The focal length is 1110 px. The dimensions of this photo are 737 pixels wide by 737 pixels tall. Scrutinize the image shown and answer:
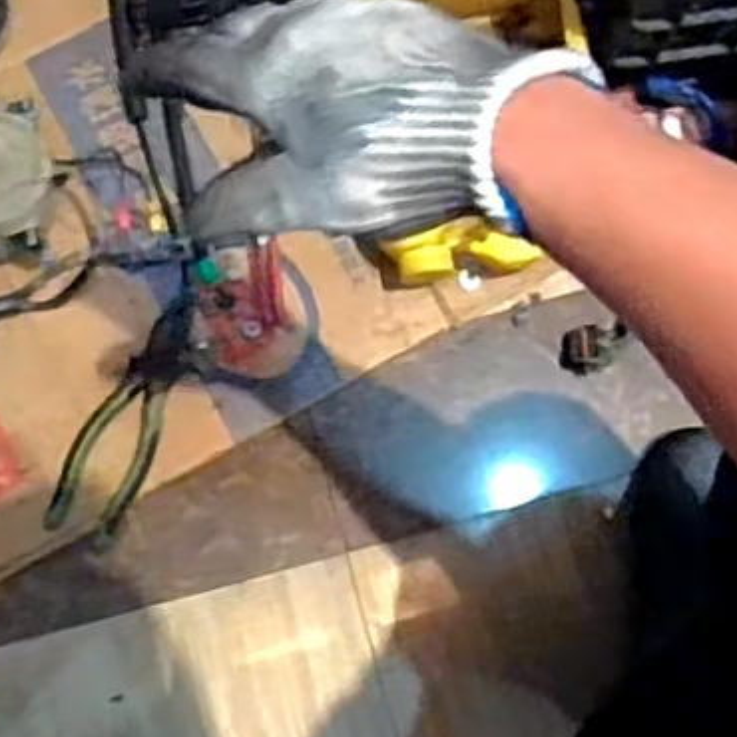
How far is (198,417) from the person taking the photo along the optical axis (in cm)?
84.9

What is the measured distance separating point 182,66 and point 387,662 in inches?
21.56

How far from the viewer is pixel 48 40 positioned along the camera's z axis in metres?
0.915

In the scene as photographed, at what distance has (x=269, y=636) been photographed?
83.8 centimetres

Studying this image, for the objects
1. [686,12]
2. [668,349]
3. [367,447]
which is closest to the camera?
[668,349]

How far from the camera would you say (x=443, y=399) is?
88.3 cm

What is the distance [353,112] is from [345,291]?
1.642ft

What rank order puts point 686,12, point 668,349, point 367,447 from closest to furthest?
point 668,349 < point 686,12 < point 367,447

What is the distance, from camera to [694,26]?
80.8 cm

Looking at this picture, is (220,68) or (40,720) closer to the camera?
(220,68)

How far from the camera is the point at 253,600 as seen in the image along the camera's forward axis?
843 mm

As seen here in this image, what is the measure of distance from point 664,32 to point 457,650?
480mm

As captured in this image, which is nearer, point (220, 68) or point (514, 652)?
point (220, 68)

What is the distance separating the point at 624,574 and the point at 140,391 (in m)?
0.397

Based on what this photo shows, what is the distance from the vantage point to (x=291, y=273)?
86.5cm

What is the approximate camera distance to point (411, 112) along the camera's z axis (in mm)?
368

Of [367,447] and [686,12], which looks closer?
[686,12]

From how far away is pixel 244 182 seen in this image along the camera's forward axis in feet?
1.351

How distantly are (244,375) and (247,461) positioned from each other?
0.066 meters

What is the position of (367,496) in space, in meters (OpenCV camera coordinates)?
(-0.001, 0.100, 0.863)

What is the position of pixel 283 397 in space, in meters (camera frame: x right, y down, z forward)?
(-0.066, 0.022, 0.859)

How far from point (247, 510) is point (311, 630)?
0.103 m

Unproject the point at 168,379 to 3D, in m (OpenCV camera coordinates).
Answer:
(-0.154, 0.009, 0.849)
